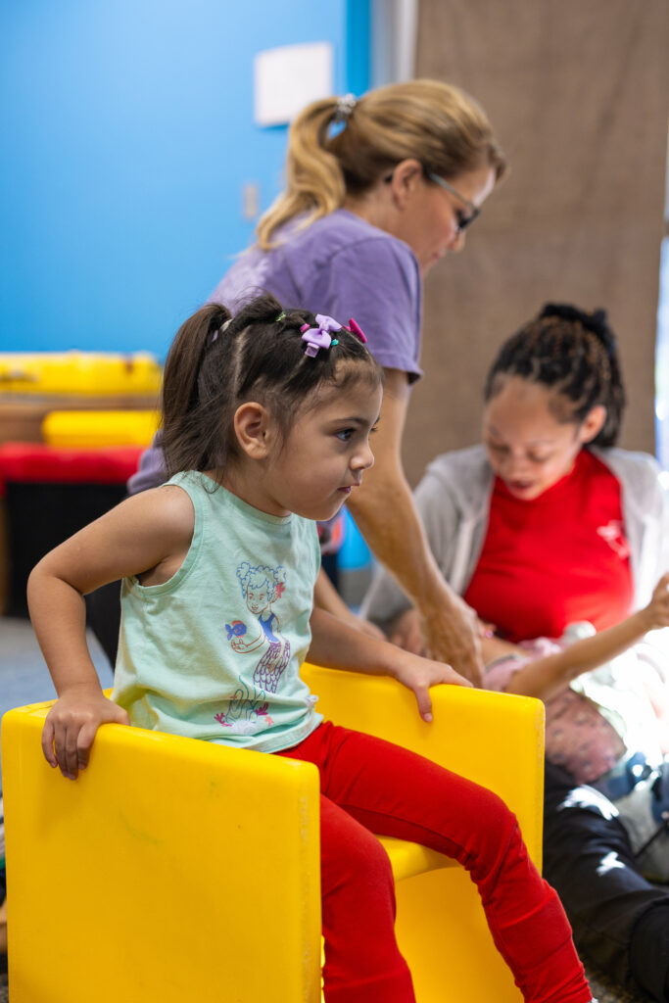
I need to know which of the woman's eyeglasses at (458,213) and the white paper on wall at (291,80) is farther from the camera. The white paper on wall
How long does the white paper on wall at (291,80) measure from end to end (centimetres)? About 25 cm
